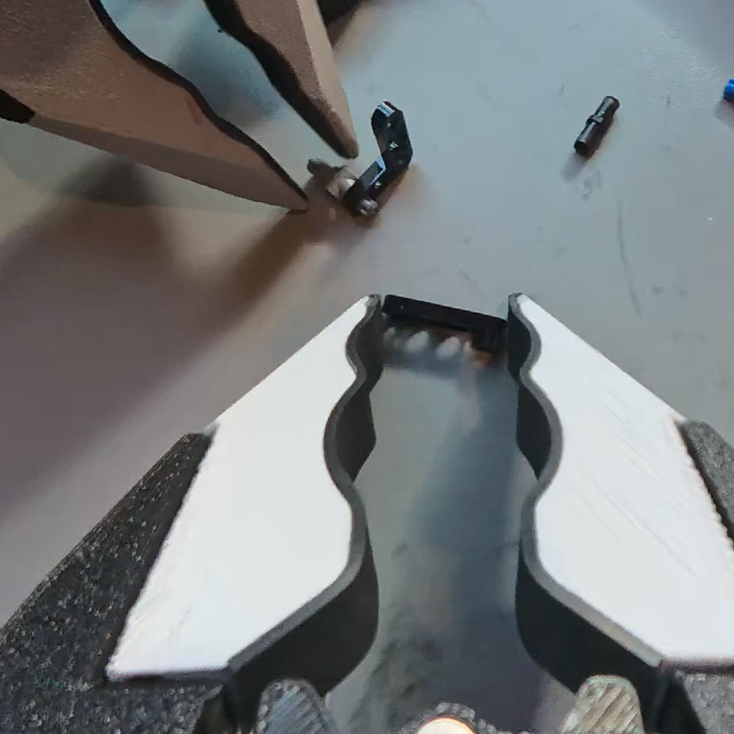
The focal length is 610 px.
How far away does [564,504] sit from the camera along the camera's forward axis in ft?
0.257

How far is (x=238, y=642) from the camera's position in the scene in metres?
0.067

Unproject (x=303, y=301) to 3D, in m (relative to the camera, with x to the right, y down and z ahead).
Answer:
(-0.014, -0.018, 0.165)

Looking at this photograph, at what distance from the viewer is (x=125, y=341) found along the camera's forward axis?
0.570 feet

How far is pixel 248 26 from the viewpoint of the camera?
128mm

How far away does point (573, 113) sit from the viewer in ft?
0.522

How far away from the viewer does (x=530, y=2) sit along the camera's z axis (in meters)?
0.169

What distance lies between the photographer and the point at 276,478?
0.288ft

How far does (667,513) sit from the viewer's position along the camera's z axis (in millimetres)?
75

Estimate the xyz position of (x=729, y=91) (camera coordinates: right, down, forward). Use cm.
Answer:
(9.6, -7.2, 14.6)

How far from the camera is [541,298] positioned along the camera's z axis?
0.151 meters
